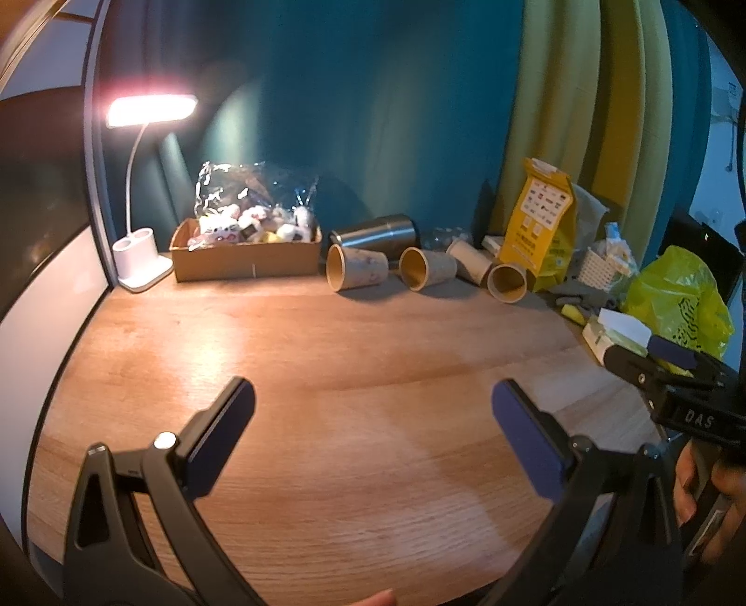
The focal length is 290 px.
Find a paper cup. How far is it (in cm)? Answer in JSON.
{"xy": [350, 268], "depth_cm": 42.1}
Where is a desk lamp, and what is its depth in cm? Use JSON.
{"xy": [138, 261], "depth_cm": 36.8}
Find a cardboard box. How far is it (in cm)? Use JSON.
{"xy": [242, 259], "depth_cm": 41.8}
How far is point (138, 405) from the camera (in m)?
0.220
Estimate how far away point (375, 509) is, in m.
0.197
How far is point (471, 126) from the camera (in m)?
0.494
